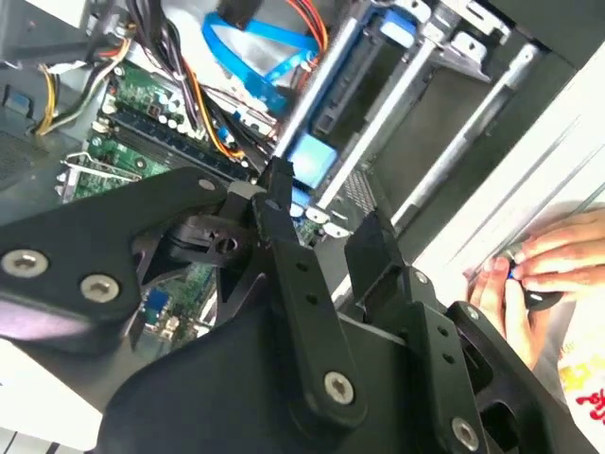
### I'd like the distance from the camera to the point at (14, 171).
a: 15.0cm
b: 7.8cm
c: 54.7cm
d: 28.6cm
d: 28.6cm

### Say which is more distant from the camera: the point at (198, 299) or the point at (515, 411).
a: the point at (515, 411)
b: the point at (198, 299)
b: the point at (198, 299)

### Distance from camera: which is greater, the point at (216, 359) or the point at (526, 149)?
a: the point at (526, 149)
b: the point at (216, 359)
a: the point at (526, 149)

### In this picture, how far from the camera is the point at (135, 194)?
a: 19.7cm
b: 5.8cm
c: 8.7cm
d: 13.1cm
c: 8.7cm

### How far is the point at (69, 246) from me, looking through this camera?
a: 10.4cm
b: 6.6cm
b: 6.6cm

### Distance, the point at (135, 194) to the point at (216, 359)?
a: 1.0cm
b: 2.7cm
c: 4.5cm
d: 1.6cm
c: 4.5cm

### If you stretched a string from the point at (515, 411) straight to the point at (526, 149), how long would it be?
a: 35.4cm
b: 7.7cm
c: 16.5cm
a: 35.4cm

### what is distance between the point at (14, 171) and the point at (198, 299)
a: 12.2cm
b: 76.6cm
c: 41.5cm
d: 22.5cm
d: 22.5cm

